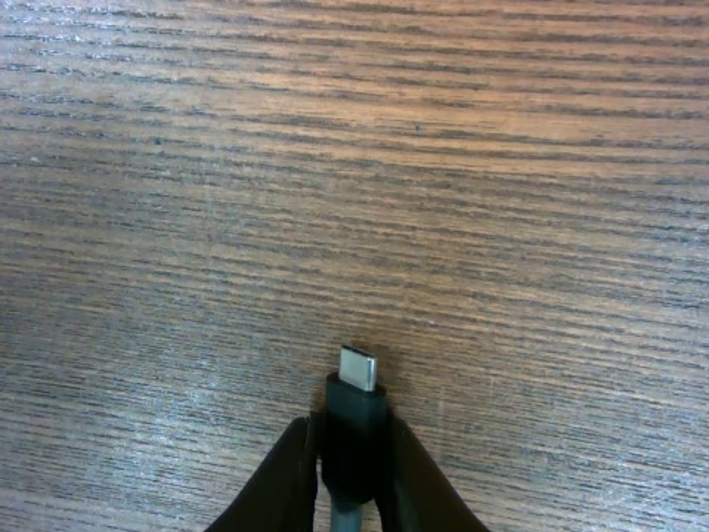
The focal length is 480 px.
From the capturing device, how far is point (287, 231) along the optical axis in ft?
0.30

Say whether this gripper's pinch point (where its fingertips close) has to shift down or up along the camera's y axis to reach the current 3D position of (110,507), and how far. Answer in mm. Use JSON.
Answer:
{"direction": "down", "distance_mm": 21}

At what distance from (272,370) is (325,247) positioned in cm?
2.8

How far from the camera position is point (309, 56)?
0.280 ft

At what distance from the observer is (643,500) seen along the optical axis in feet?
0.31

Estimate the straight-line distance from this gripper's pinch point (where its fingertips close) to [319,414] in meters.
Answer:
0.008

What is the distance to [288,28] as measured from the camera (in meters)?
0.09

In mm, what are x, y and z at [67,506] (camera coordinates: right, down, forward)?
(-67, 56, 111)

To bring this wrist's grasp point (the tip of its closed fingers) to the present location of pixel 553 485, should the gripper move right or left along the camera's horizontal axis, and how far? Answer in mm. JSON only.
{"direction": "right", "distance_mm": 41}

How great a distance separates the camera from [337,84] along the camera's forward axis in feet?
0.28

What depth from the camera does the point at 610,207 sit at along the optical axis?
0.279 ft

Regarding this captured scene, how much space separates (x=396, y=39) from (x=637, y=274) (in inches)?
2.37

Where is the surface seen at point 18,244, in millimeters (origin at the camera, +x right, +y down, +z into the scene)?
(-70, -4, 99)

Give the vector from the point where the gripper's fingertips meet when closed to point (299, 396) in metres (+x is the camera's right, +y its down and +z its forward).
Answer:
(-0.010, -0.008, 0.004)

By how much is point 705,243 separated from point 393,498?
2.75 inches

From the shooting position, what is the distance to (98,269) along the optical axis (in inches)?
3.86

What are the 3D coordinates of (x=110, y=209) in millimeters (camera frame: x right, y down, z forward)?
(-49, -11, 95)

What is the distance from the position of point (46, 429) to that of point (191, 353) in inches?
1.62

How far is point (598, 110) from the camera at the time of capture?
82mm

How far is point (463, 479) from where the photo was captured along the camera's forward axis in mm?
98

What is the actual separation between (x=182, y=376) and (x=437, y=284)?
0.06 meters

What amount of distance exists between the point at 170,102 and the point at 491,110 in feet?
0.19
